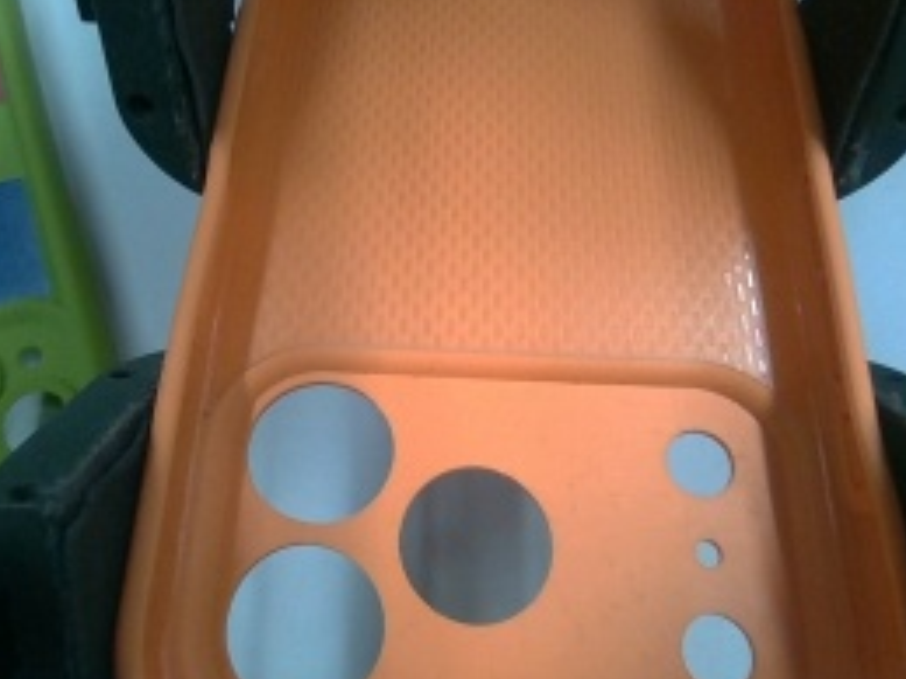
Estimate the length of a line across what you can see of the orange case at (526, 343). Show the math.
Actual size: about 6.8 cm
Opposite edges: (173, 343), (862, 343)
Apparent size = 862 - 173 = 689 px
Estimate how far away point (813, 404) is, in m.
0.077
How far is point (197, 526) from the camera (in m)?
0.075
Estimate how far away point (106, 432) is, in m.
0.070
